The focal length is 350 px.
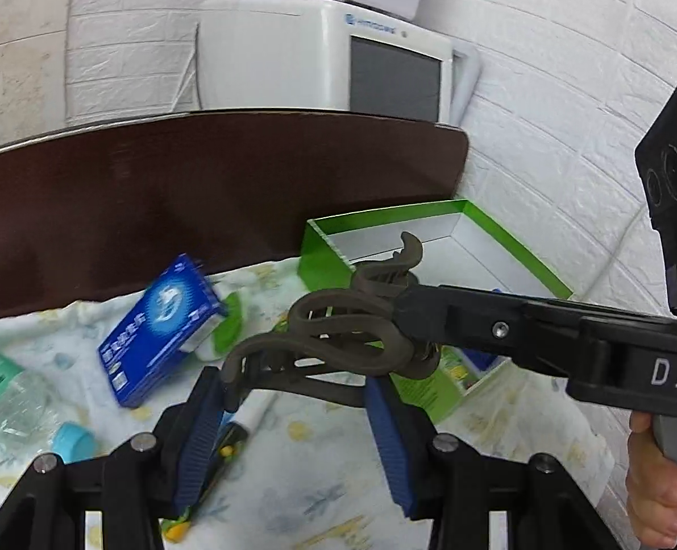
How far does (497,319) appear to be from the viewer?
9.4 cm

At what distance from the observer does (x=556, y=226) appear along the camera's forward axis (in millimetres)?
372

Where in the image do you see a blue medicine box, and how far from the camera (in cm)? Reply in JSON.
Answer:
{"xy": [163, 331], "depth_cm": 20.1}

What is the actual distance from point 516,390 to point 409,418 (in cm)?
29.1

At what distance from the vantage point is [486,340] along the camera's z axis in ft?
0.301

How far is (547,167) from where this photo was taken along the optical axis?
36.2 cm

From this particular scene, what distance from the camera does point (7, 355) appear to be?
0.603 feet

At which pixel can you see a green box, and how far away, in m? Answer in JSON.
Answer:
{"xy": [419, 211], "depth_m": 0.415}

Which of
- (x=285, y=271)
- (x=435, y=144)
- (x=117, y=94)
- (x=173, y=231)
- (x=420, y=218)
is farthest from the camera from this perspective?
(x=117, y=94)

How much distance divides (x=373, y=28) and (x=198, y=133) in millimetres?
223

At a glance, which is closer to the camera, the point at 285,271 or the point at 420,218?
the point at 285,271

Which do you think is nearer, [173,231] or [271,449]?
[271,449]

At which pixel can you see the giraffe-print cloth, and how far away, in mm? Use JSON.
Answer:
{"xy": [299, 541], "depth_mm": 169}

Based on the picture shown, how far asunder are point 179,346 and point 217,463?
0.078 m

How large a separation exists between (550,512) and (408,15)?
1.560ft

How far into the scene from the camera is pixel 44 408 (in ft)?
0.546

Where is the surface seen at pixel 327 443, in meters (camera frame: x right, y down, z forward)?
(-0.006, 0.121, 0.229)

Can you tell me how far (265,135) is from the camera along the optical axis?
0.247 metres

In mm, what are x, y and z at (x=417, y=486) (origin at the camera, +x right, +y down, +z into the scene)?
(18, 44, 63)

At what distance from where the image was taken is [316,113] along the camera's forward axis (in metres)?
0.262
